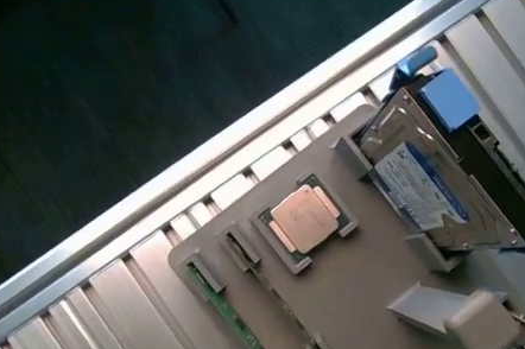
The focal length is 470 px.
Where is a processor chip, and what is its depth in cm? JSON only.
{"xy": [305, 217], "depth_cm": 36.1}
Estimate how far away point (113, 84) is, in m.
1.25
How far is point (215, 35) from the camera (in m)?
1.27
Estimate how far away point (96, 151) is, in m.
1.23
